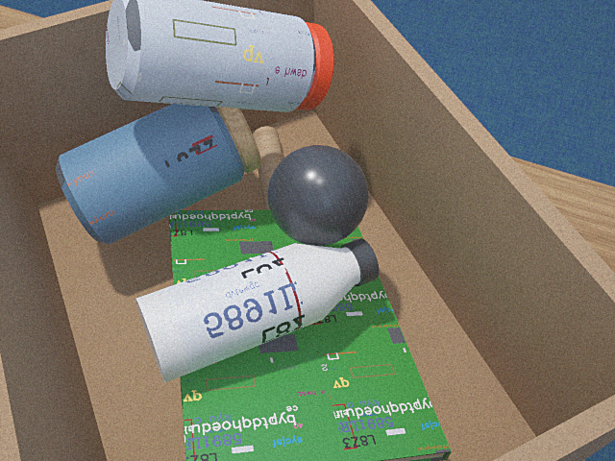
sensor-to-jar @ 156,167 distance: 0.424 metres
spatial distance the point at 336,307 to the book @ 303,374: 0.065 metres
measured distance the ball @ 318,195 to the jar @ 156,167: 0.132 metres
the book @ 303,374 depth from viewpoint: 0.382 metres
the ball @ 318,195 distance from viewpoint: 0.362 metres
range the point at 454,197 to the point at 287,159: 0.116 metres
